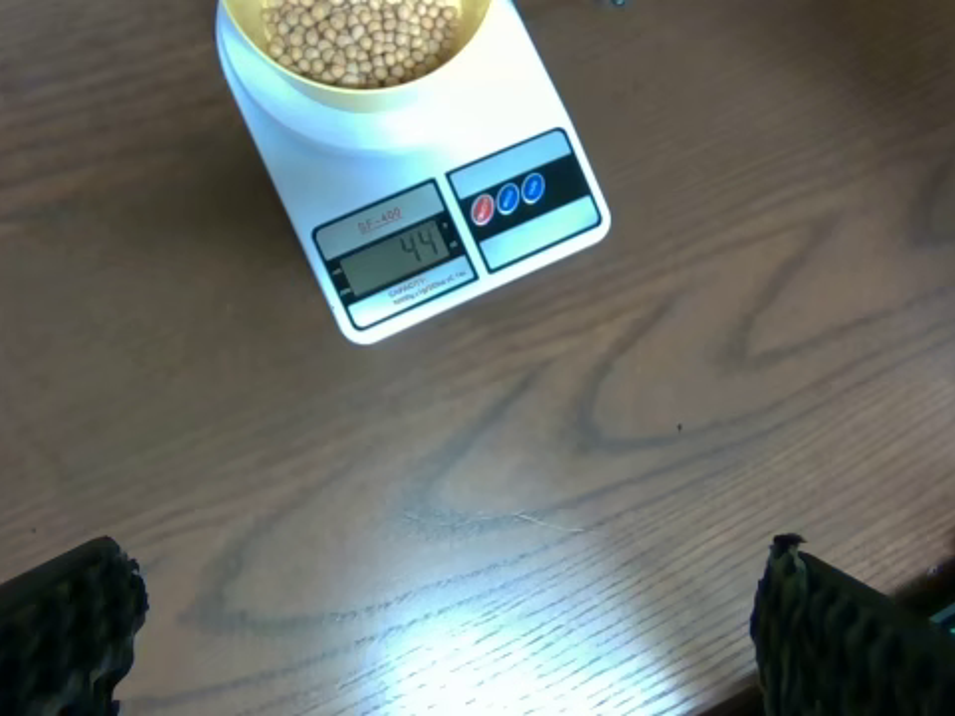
Image up/down needed from the gripper axis for the bowl at [345, 98] ... Up
the bowl at [345, 98] left-right relation to gripper ... Left
fingers-to-scale at [438, 189] vertical offset, gripper frame ... 6 millimetres up
the bowl at [345, 98] distance along gripper axis ... 218 millimetres
the display at [406, 251] lateral offset from jaws ... 24 millimetres to the left
the scale at [438, 189] sideways correction ... 8 millimetres to the left
